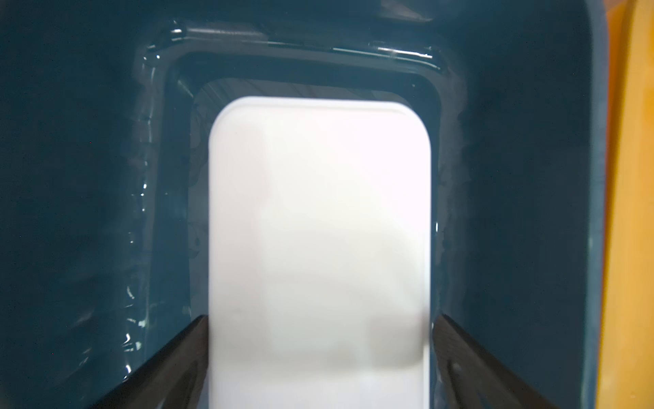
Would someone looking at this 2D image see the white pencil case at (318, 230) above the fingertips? Yes.
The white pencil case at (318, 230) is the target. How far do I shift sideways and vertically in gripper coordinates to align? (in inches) 0.1 inches left and 1.6 inches up.
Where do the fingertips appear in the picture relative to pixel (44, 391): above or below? Above.
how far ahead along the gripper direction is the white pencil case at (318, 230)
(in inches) 0.4 inches.
